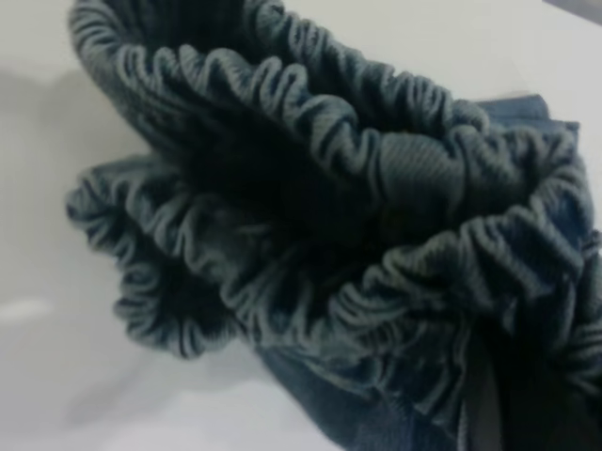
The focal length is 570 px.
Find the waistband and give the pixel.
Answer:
(310, 216)

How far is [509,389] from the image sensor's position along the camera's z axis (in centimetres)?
9.8

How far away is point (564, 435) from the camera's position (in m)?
0.085

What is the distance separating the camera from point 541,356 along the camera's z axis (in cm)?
10.8

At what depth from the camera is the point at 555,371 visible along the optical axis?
104 mm

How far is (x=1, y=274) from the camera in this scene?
0.682 feet

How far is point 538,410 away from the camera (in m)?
0.092

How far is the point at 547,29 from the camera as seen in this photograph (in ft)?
1.461

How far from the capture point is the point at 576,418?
0.091 m
